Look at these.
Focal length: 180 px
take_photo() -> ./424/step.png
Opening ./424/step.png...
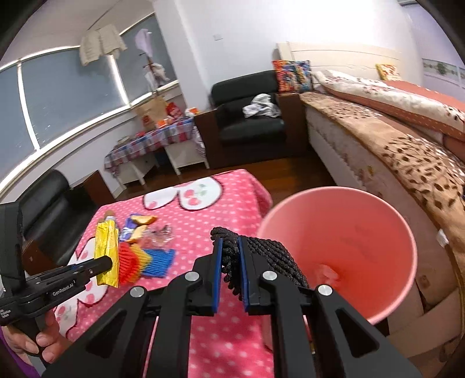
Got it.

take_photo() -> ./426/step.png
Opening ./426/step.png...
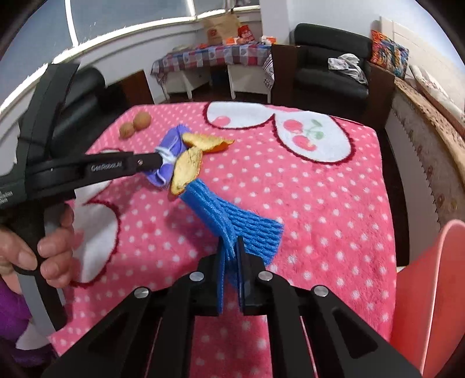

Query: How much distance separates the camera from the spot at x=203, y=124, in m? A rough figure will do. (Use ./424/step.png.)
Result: 1.43 metres from the camera.
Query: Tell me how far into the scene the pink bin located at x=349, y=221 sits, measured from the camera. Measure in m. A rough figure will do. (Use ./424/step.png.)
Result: I'd estimate 0.27 metres.
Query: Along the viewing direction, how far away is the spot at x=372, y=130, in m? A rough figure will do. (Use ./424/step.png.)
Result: Close to 0.46 metres.
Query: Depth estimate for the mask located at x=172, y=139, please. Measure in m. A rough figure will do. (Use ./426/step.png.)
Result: Around 0.21 metres.
